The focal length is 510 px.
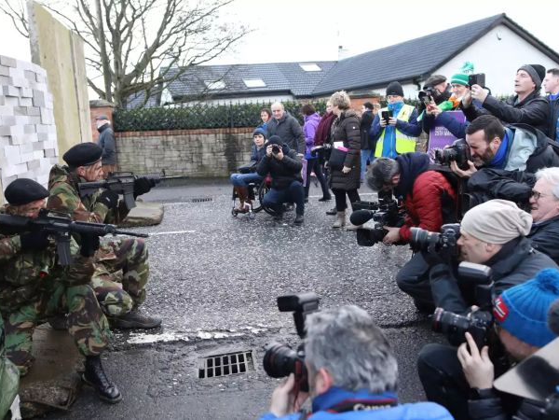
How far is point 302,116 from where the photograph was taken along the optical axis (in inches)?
564

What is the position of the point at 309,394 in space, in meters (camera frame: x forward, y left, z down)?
(1.73, -0.10, 0.62)

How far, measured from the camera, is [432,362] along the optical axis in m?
2.64

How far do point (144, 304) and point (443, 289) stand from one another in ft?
9.74

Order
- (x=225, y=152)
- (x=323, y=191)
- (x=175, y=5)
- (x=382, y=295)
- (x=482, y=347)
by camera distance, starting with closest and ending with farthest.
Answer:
(x=482, y=347) → (x=382, y=295) → (x=323, y=191) → (x=225, y=152) → (x=175, y=5)

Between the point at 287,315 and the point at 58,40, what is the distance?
4967mm

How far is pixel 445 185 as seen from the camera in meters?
4.00

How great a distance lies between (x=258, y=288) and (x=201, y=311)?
0.72 m

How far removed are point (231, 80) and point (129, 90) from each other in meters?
11.3

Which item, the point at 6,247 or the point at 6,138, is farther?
the point at 6,138

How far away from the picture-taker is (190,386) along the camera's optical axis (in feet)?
11.0

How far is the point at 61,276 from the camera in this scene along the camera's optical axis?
3.52 m

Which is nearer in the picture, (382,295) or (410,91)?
(382,295)

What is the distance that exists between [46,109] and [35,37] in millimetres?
834

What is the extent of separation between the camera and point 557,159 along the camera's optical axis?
4.13m

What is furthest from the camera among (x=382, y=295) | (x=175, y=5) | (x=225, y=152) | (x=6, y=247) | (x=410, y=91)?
(x=410, y=91)

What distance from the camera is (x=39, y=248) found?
328cm

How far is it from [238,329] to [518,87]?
3.66 metres

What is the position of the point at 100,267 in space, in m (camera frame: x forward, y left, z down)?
(4.17, 1.47, 0.47)

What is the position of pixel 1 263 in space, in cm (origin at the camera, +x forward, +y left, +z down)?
(332, 182, 35)

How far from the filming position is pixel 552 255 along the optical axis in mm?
3223

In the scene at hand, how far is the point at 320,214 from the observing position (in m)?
8.39

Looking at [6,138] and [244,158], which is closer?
[6,138]
